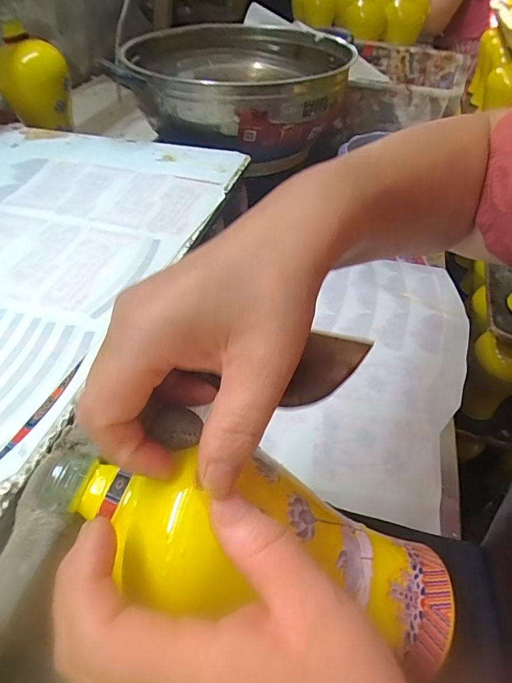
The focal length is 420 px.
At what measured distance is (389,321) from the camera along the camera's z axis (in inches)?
20.08

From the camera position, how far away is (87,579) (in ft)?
0.467

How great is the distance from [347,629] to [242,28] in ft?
2.875

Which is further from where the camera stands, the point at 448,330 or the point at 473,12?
the point at 473,12

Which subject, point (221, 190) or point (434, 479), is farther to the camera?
point (221, 190)

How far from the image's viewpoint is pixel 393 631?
0.667 feet

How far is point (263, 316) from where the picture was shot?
165mm

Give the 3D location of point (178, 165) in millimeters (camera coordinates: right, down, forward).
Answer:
(-91, -205, 494)

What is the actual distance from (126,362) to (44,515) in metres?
0.098

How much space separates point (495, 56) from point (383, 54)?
55.4 centimetres

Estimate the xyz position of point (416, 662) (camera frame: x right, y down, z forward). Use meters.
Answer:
(0.077, 0.154, 0.204)

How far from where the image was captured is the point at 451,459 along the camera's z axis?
39.4 cm

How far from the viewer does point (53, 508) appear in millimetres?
202

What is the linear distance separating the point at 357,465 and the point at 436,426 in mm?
93

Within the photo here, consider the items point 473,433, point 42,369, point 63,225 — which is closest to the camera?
point 42,369

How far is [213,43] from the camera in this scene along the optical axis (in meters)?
0.718

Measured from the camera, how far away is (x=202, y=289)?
162mm

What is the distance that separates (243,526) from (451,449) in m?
0.303

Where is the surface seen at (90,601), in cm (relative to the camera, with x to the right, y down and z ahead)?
(-5.4, 8.4, 13.8)

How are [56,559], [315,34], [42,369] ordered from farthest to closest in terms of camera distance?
[315,34] → [42,369] → [56,559]

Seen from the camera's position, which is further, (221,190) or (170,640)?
(221,190)

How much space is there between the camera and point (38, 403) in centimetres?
27.1

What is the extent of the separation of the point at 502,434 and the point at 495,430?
0.012m
